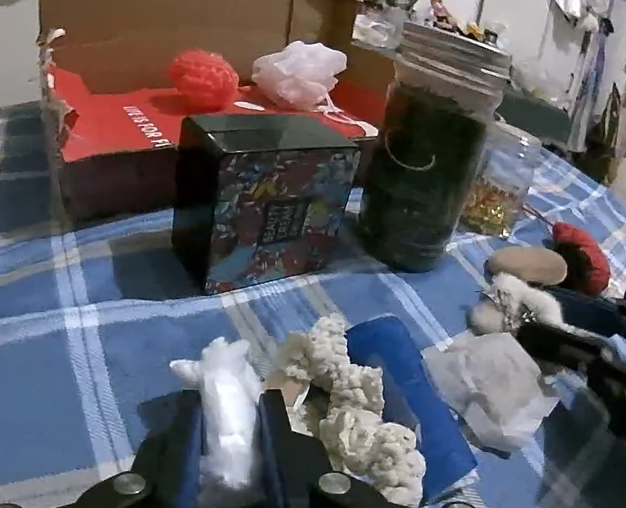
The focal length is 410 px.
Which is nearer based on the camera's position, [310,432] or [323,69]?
[310,432]

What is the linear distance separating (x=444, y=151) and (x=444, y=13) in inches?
73.56

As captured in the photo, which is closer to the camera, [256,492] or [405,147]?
[256,492]

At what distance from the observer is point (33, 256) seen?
0.164 meters

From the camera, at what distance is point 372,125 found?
1.446 ft

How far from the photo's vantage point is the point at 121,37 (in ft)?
1.152

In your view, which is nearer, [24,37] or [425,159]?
[425,159]

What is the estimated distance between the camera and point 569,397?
174 millimetres

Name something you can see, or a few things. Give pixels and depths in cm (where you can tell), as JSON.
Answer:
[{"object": "black patterned cube tin", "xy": [266, 205], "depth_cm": 16.2}, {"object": "blue cylinder", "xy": [406, 394], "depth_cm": 13.7}, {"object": "red mesh pouf", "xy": [202, 78]}, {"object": "pale pink mesh pouf", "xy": [299, 71]}, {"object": "flat pale gauzy sachet", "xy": [488, 387], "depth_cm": 15.2}]

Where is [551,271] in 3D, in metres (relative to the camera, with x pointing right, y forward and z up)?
(0.157, 0.238, -0.007)

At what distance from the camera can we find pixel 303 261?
0.197m

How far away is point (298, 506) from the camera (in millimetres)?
70

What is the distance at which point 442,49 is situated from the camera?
0.164 metres

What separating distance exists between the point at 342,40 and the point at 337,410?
48.9 cm

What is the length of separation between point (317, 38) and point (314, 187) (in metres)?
0.394

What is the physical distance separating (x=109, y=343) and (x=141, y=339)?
0.041 feet

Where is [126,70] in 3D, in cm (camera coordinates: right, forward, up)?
(-18.5, 37.5, 20.1)

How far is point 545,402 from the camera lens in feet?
0.503
